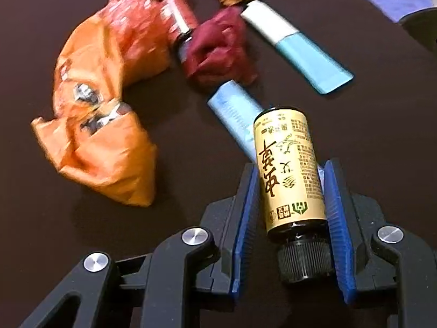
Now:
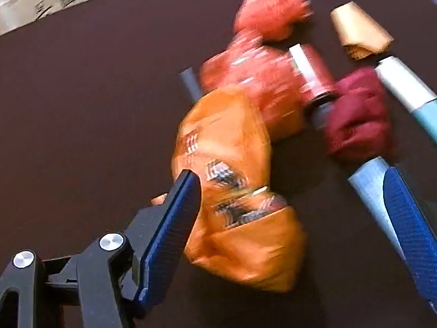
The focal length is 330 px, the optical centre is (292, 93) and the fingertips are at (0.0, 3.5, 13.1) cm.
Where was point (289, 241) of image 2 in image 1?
[134, 145]
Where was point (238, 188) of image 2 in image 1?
[97, 103]
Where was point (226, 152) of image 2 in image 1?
[88, 75]
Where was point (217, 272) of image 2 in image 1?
[79, 179]
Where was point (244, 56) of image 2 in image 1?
[118, 2]
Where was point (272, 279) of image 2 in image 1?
[125, 184]
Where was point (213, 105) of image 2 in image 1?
[81, 37]
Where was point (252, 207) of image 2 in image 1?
[104, 114]
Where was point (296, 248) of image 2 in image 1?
[143, 154]
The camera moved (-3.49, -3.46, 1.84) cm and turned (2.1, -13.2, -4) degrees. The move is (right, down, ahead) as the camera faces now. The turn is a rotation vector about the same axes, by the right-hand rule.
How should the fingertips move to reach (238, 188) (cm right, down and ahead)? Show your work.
Same point in image 1: (97, 103)
Lens distortion: significant, but it mostly cancels in the depth
Corrected for the turn = (97, 103) rotated by (-2.1, 13.2, 4) degrees = (188, 104)
Shift in y = 104 − 188 = -84 px
Pixels from centre = 104 − 93 = 11 px
Depth = (focal length × move down − pixels from centre × move ahead) / shift = (330 × (-3.46) − 11 × 1.84) / (-84) = (-1141.8 − 20.24) / (-84) = -1162.04 / (-84) = 13.8 cm
Right of the camera ≈ -2.3 cm
Down from the camera ≈ 4.2 cm
Offset = (right, down, depth) − fingertips = (-2.3, 4.2, 13.8) − (0.0, 3.5, 13.1) = (-2.3, 0.7, 0.7) cm
Between the fingers? maybe
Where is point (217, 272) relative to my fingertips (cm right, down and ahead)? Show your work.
Same point in image 1: (79, 179)
Lens distortion: too large to triangulate
Depth ≈ 11.4 cm
Right of the camera ≈ -2.9 cm
Down from the camera ≈ 7.0 cm
Offset = (right, down, depth) − fingertips = (-2.9, 7.0, 11.4) − (0.0, 3.5, 13.1) = (-2.9, 3.5, -1.7) cm
Between the fingers? no
